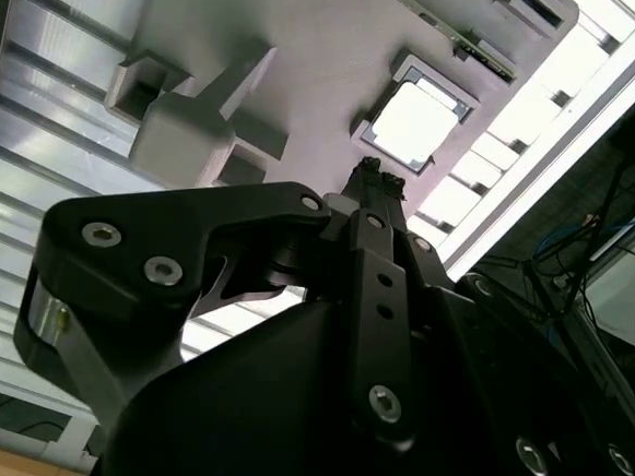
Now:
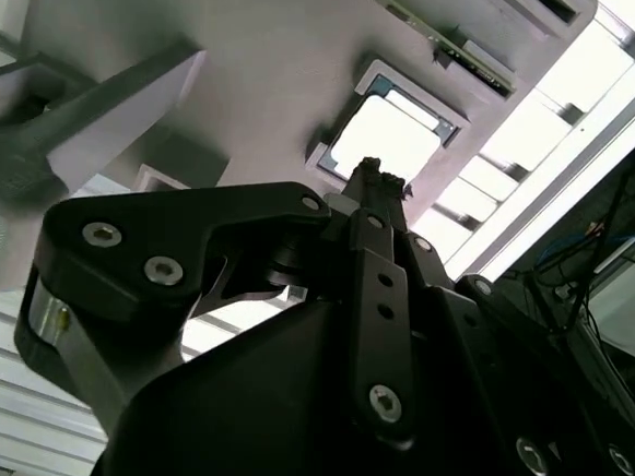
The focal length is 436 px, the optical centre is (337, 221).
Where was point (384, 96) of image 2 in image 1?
[415, 83]
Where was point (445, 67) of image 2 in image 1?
[463, 60]
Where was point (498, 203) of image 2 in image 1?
[503, 172]
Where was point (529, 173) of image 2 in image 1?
[527, 146]
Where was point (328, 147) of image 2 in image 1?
[370, 124]
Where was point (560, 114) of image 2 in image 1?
[552, 98]
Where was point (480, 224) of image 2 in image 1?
[487, 190]
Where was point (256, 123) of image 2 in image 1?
[311, 105]
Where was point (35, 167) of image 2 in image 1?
[217, 117]
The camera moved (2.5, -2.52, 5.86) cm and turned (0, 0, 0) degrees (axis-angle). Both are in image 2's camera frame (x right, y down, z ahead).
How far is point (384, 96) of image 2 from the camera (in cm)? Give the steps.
In image 1: (415, 83)
Lens distortion: small
Corrected for the turn = (415, 83) rotated by (0, 0, 0) degrees = (415, 83)
Shift in x = 415 - 384 = 31 px
Pixels from centre = 415 - 337 = 78 px
Depth = (focal length * move right - pixels from centre * move ahead) / shift = (436 * 2.5 - 78 * 5.86) / 31 = (1090 - 457.08) / 31 = 632.92 / 31 = 20.4 cm
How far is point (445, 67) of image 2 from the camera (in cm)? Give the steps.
In image 1: (463, 60)
Lens distortion: small
Corrected for the turn = (463, 60) rotated by (0, 0, 0) degrees = (463, 60)
Shift in x = 463 - 445 = 18 px
Pixels from centre = 463 - 337 = 126 px
Depth = (focal length * move right - pixels from centre * move ahead) / shift = (436 * 2.5 - 126 * 5.86) / 18 = (1090 - 738.36) / 18 = 351.64 / 18 = 19.5 cm
